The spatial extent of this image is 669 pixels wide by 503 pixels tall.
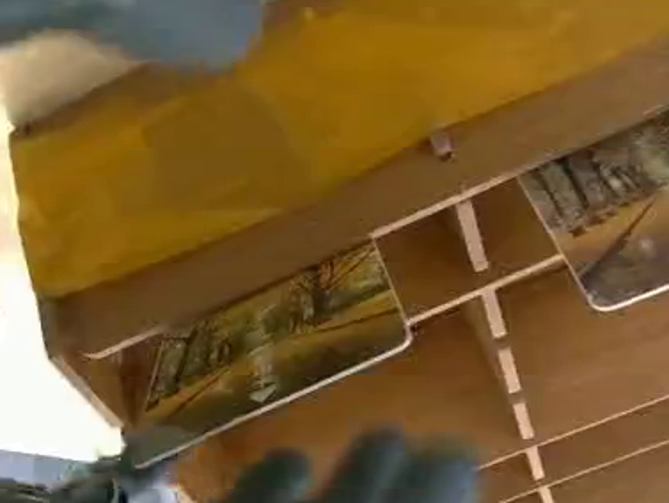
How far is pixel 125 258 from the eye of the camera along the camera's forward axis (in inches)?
7.58

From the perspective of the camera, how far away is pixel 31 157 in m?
0.208

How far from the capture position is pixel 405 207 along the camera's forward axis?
0.595ft

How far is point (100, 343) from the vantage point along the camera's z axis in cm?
18.5

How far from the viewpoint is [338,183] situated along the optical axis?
189 mm

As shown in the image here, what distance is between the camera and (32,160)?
0.681 feet
